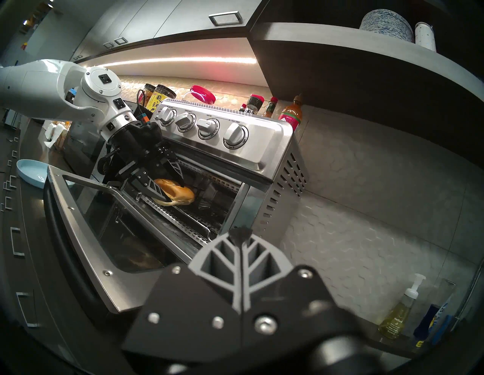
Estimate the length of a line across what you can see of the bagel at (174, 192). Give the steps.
True size: about 5.2 cm
Edge pixels: (174, 181), (174, 205)
Apparent size = 205 - 181 = 24 px
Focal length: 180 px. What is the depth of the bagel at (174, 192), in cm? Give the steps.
Depth = focal length * true size / apparent size = 180 * 5.2 / 24 = 39.0 cm
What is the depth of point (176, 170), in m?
0.417
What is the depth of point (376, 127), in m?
0.575
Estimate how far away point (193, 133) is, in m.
0.382
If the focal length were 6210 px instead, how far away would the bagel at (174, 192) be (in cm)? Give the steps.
Depth = focal length * true size / apparent size = 6210 * 5.2 / 24 = 1345.5 cm
